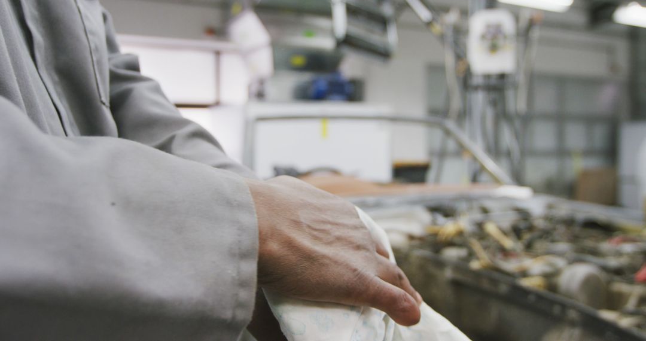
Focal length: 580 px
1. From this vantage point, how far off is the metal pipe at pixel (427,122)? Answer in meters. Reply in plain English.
The distance between the lens and the metal pipe at pixel (427,122) is 2.32 meters.
